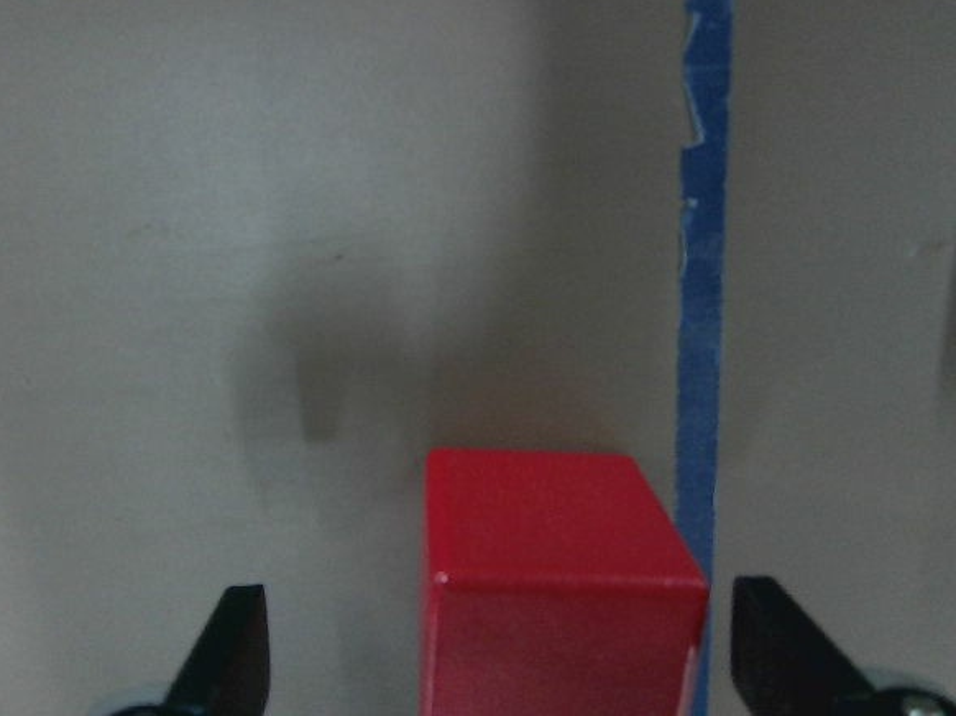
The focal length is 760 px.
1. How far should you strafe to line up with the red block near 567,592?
Right: 1.1cm
